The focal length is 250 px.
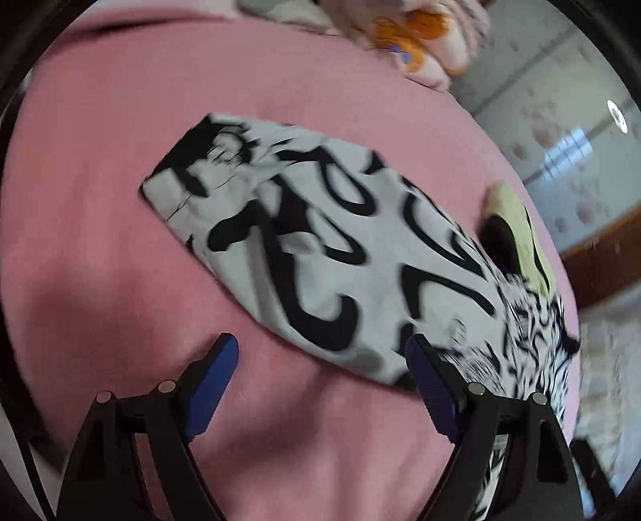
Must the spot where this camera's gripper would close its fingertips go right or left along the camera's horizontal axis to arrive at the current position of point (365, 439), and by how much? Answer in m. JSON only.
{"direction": "right", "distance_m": 0.027}

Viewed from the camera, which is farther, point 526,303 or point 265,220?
point 526,303

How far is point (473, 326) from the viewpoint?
163 mm

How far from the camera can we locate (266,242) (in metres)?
0.131

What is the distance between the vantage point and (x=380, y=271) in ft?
0.540

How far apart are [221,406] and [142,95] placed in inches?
9.98

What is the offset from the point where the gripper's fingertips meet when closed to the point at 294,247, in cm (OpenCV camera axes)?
(-1.4, -4.8, 0.6)

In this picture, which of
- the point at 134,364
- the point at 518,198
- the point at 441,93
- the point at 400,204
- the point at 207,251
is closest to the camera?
the point at 134,364

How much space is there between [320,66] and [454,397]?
0.455m

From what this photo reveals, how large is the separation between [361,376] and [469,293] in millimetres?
115

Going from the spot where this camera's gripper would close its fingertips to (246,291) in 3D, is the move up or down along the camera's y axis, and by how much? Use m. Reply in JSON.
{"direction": "up", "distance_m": 0.025}

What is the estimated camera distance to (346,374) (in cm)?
13.2

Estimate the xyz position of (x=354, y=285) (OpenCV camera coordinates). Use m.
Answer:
(0.021, 0.008, 0.150)

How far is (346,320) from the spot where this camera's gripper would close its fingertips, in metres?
0.018

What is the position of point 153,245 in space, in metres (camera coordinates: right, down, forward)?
(-0.089, -0.015, 0.111)

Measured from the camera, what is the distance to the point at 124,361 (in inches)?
3.36

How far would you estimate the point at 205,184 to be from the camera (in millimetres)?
133

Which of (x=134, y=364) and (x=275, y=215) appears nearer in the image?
(x=134, y=364)

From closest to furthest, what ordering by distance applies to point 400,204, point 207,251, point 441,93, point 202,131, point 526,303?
point 207,251 → point 202,131 → point 400,204 → point 526,303 → point 441,93

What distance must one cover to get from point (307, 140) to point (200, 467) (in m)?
0.227

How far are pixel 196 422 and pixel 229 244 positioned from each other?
0.090 m

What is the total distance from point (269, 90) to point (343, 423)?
0.304m

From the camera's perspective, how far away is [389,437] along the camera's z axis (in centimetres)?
12.6

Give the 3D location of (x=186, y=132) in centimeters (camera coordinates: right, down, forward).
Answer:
(-10.0, -10.6, 14.6)

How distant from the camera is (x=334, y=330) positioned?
131mm

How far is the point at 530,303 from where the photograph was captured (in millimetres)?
271

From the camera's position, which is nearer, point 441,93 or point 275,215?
point 275,215
